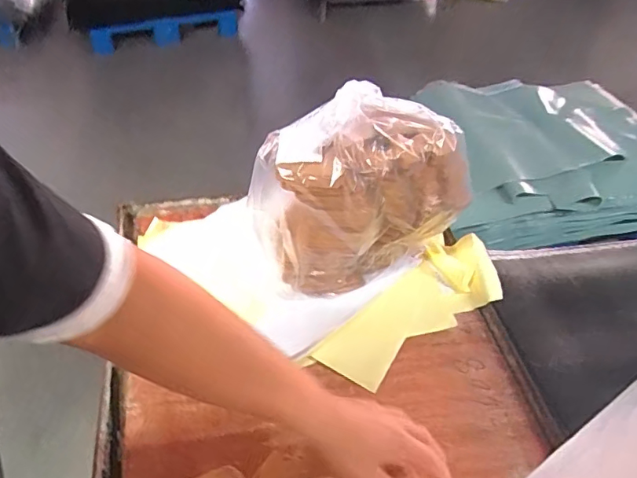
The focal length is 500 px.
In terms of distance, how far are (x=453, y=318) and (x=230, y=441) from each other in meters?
0.33

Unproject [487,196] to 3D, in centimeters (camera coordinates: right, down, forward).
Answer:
(47.5, -11.9, 146.3)

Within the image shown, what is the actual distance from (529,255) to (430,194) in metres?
0.81

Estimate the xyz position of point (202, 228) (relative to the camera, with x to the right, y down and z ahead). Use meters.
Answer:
(-0.211, -0.019, 0.902)

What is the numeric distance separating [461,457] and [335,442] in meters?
0.23

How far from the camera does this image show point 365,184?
551mm

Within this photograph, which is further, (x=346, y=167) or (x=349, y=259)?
(x=349, y=259)

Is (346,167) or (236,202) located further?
(236,202)

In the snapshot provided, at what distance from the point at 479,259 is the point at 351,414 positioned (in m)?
0.37

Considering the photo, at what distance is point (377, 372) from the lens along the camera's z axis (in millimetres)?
624

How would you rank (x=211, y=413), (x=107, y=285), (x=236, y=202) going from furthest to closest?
(x=236, y=202)
(x=211, y=413)
(x=107, y=285)

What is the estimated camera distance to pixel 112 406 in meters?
0.59

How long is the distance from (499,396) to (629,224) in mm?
1169

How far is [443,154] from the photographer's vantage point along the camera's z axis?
0.58m

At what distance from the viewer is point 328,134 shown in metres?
0.53

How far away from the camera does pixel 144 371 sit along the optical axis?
0.36 metres

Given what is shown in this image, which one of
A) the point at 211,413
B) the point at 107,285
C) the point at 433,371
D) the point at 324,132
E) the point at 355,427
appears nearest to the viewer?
the point at 107,285

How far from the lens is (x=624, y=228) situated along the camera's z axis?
5.032 feet

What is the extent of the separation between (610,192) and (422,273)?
109.7cm

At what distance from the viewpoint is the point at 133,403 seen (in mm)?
575

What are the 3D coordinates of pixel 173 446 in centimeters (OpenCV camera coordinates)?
(-15.8, 22.7, 54.1)

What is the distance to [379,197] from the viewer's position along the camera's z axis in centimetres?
56.3

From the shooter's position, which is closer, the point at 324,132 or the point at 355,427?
the point at 355,427
